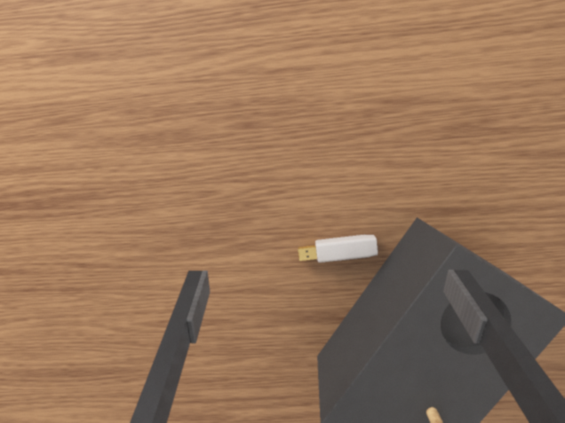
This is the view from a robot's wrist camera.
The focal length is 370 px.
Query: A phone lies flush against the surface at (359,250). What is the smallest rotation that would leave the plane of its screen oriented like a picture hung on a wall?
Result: 90 deg
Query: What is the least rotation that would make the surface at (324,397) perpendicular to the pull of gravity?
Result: 90 deg
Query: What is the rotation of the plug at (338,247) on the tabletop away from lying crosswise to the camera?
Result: 8 deg
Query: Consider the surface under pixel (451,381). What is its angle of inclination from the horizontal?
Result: 0 deg
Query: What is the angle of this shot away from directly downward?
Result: 12 deg
